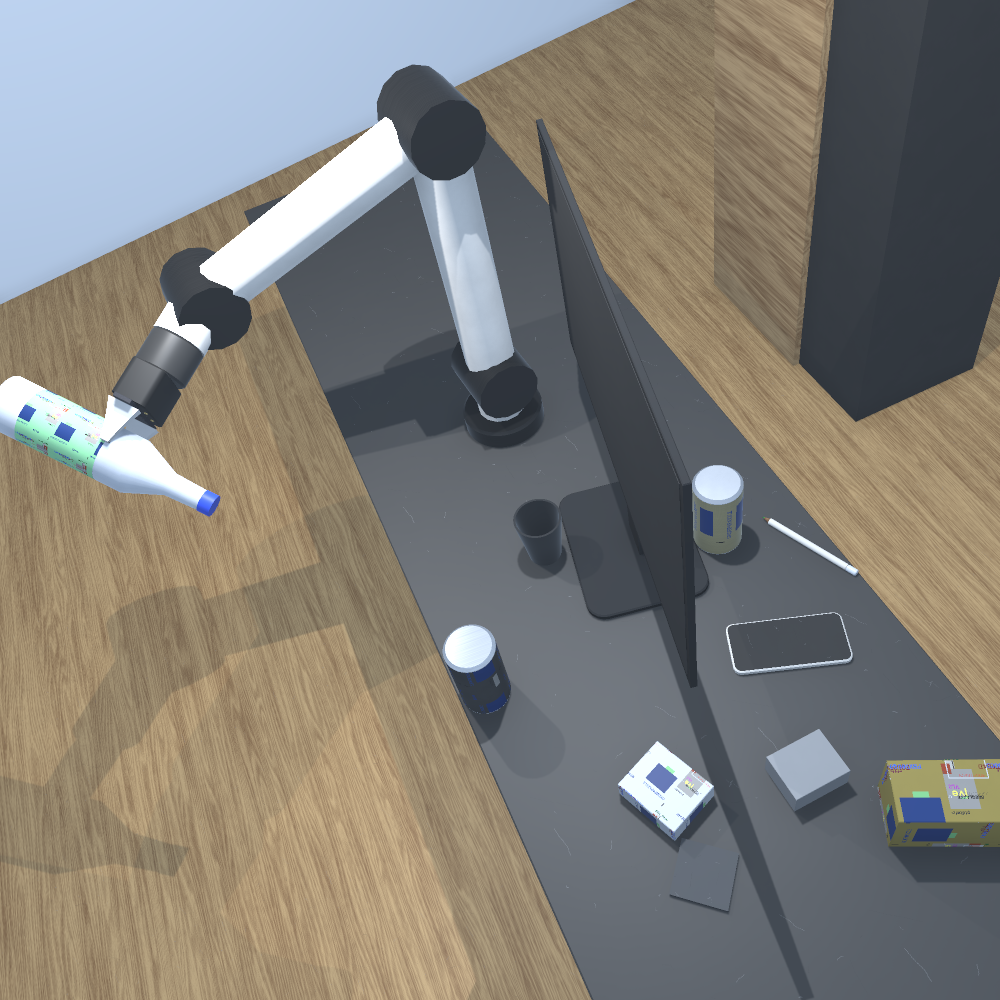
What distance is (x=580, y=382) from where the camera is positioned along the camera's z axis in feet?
5.181

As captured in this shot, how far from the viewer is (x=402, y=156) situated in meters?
1.139

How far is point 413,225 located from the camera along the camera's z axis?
6.312 feet

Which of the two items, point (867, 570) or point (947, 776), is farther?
point (867, 570)

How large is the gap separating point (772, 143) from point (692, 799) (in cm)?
154.7

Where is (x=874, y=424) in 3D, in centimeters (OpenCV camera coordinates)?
(89.3, -18.0, 229.6)

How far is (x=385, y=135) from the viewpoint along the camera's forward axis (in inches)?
44.62

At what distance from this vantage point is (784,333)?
7.937 feet

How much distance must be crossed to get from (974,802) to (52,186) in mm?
3128

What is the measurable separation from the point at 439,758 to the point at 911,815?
1.128 metres

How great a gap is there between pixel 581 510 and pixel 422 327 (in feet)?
1.728

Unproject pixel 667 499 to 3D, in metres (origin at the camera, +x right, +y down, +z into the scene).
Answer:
(0.155, 0.000, 0.891)

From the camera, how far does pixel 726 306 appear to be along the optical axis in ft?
8.624

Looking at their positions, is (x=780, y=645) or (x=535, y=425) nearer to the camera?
(x=780, y=645)

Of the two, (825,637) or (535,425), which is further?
(535,425)

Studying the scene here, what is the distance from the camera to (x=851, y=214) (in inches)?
77.42

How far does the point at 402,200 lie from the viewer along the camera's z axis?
78.09 inches
